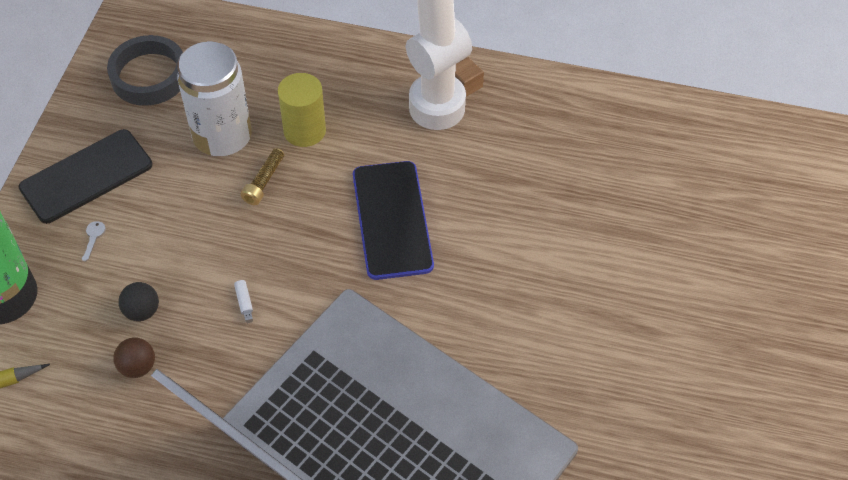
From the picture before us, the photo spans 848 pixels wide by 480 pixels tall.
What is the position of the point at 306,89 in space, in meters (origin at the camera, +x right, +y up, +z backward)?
(-0.137, 0.176, -1.391)

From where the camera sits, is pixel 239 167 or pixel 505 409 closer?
pixel 505 409

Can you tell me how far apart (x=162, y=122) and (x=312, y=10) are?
118.5cm

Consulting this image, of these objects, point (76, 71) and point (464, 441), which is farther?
point (76, 71)

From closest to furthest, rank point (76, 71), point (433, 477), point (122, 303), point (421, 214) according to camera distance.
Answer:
point (433, 477) → point (122, 303) → point (421, 214) → point (76, 71)

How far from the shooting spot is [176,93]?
4.862 feet

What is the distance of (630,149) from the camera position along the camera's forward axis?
1.442 metres

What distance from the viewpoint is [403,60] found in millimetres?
1519

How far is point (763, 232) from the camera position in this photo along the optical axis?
1.377 metres

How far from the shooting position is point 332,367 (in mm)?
1260

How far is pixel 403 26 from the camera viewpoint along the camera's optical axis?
2.563 meters

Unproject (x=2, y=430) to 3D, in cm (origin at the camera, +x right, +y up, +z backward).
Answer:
(-43.6, -19.7, -123.0)

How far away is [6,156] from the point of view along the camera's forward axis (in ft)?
7.737

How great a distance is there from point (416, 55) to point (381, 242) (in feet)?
0.722

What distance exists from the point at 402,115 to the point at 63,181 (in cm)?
41.2

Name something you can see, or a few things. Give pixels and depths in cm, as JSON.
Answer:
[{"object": "phone", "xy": [392, 220], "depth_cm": 137.1}, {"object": "key", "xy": [93, 236], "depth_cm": 136.0}]

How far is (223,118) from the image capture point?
53.88 inches

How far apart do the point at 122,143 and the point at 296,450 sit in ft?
1.513
